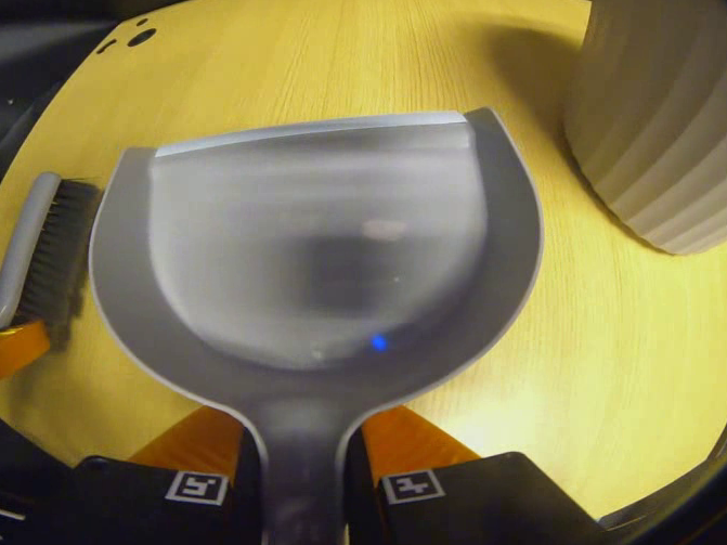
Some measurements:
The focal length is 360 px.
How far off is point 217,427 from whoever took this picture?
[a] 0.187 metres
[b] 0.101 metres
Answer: [b]
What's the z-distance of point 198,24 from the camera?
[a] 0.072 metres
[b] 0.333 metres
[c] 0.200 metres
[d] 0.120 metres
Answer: [b]
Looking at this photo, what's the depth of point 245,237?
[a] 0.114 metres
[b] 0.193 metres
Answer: [b]
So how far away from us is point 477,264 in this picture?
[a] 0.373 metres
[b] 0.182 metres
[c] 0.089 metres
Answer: [b]
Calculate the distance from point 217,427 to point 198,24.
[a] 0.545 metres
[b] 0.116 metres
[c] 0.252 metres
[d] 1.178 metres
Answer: [a]
